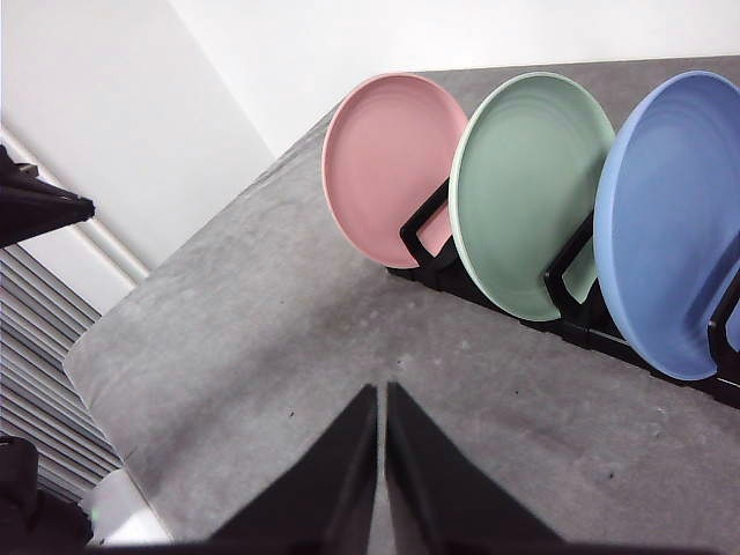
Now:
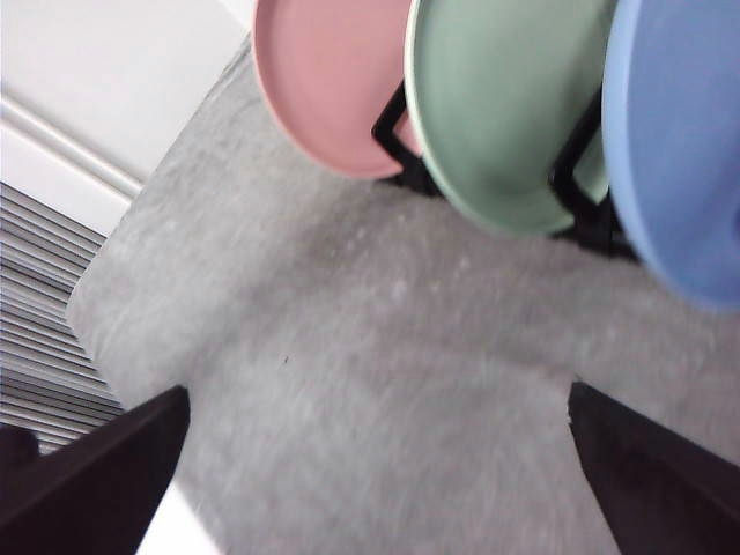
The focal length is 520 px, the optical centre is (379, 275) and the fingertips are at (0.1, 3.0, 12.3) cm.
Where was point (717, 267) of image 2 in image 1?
[672, 350]
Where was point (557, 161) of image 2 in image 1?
[551, 266]
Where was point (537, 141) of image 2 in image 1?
[535, 252]
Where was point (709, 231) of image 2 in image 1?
[666, 324]
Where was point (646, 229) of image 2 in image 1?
[627, 315]
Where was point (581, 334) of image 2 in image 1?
[561, 406]
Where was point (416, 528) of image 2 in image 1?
out of view
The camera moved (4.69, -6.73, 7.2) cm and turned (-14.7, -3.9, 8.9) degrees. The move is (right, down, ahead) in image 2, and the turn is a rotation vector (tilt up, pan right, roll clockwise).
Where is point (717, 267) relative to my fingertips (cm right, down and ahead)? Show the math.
Same point in image 1: (672, 350)
Lens distortion: small
Without the rotation = (672, 350) rotated by (14.7, 3.9, -8.9) degrees = (721, 165)
Shift in y = 165 − 267 = -102 px
Pixels from centre = 165 − 275 = -110 px
Depth = (focal length × move down − pixels from centre × move ahead) / shift = (520 × (-6.73) − (-110) × 7.2) / (-102) = (-3499.6 − (-792)) / (-102) = -2707.6 / (-102) = 26.5 cm
Right of the camera = (x − centre x) × depth / focal length = (717 − 379) × 26.5 / 520 = 17.2 cm
Down from the camera = (y − centre y) × depth / focal length = (267 − 275) × 26.5 / 520 = -0.4 cm
Offset = (right, down, depth) − fingertips = (17.2, -0.4, 26.5) − (0.1, 3.0, 12.3) = (17.1, -3.4, 14.2) cm
If I closed now, would that point be between the fingertips? no
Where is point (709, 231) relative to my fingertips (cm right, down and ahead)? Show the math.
Same point in image 1: (666, 324)
Lens distortion: small
Without the rotation = (666, 324) rotated by (14.7, 3.9, -8.9) degrees = (714, 138)
Shift in y = 138 − 231 = -93 px
Pixels from centre = 138 − 275 = -137 px
Depth = (focal length × move down − pixels from centre × move ahead) / shift = (520 × (-6.73) − (-137) × 7.2) / (-93) = (-3499.6 − (-986.4)) / (-93) = -2513.2 / (-93) = 27.0 cm
Right of the camera = (x − centre x) × depth / focal length = (709 − 379) × 27.0 / 520 = 17.1 cm
Down from the camera = (y − centre y) × depth / focal length = (231 − 275) × 27.0 / 520 = -2.3 cm
Offset = (right, down, depth) − fingertips = (17.1, -2.3, 27.0) − (0.1, 3.0, 12.3) = (17.0, -5.3, 14.7) cm
If I closed now, would that point be between the fingertips? no
